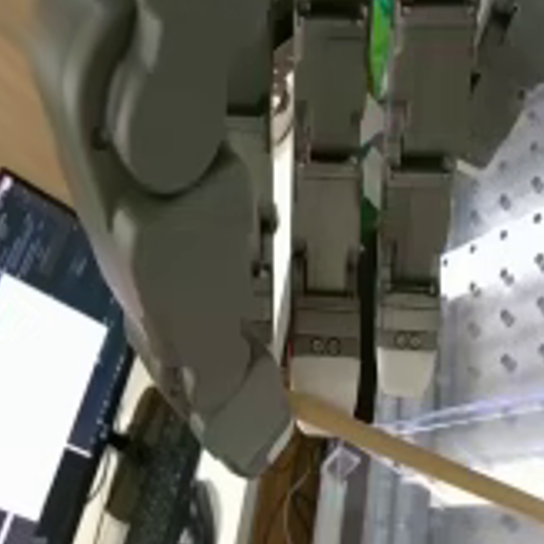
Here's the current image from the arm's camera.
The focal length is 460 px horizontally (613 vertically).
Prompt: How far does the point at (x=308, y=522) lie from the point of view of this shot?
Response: Roughly 153.0 centimeters.

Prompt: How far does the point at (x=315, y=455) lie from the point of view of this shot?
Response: Roughly 161.3 centimeters.

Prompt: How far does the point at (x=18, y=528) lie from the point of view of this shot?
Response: Roughly 80.0 centimeters.

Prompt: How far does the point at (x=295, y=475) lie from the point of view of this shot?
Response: Roughly 166.7 centimeters.

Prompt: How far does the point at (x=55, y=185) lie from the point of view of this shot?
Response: Roughly 251.4 centimeters.

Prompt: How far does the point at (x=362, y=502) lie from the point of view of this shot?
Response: Roughly 30.7 centimeters.

